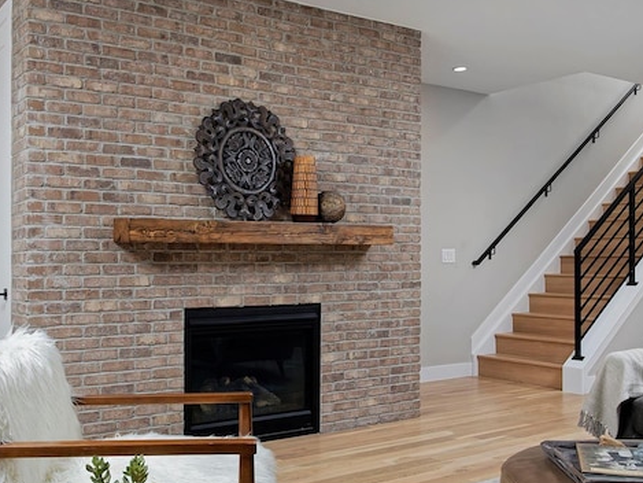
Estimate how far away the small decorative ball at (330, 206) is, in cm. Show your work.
Opposite edges: (332, 190), (332, 223)
Physical size ≈ 20.0 cm
Size in pixels = 223 - 190 = 33 px
Focal length ≈ 720 px
Distance from the camera = focal length · physical size / size in pixels = 720 · 20.0 / 33 = 436.4 cm
